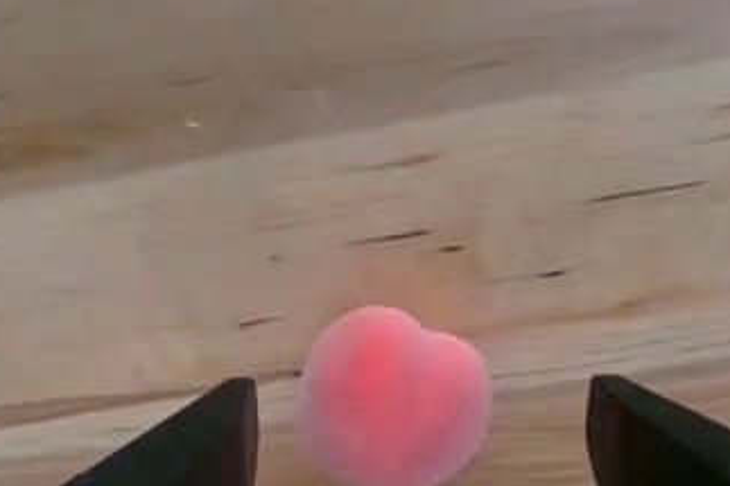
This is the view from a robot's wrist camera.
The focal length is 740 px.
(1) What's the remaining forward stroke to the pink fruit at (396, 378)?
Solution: About 1.9 centimetres, forward only.
